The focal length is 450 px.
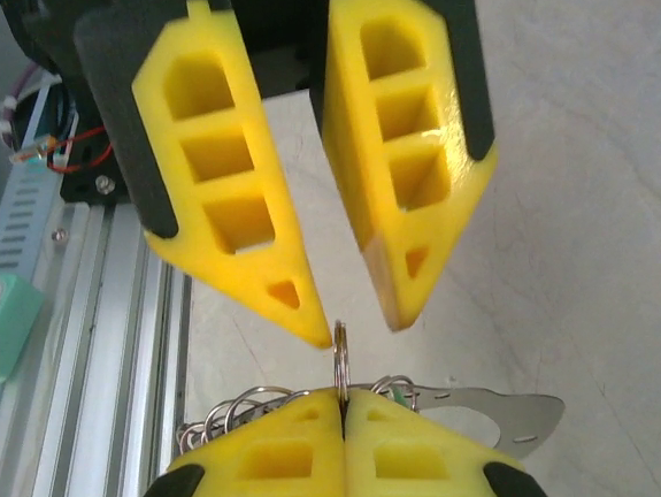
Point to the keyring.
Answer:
(341, 354)

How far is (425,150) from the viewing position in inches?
3.31

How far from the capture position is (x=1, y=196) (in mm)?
352

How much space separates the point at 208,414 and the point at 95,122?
0.255m

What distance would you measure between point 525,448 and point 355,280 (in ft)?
0.471

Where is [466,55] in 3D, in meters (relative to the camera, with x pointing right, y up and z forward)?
(0.025, 0.035, 0.082)

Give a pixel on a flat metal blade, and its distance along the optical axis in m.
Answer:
(491, 412), 0.260 m

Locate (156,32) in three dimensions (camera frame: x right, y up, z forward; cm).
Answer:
(-2.9, 3.6, 7.5)

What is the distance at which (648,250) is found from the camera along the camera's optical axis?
0.322 m

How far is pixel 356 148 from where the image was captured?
87 millimetres

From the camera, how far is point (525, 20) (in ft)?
1.511

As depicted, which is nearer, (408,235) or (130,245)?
(408,235)

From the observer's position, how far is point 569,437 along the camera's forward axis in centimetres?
26.0

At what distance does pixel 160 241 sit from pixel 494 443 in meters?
0.245

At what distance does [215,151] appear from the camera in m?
0.081

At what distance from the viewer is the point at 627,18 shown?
460 millimetres

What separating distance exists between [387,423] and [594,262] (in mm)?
301

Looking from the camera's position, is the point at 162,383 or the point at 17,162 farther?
the point at 17,162

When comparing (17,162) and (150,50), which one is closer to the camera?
(150,50)
